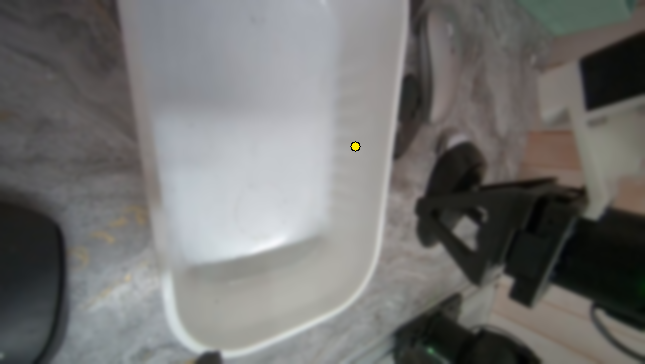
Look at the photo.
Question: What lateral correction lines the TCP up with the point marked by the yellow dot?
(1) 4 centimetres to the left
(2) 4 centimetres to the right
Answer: (2) 4 centimetres to the right

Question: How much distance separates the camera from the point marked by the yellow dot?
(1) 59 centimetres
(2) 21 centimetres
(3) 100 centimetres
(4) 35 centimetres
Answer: (2) 21 centimetres

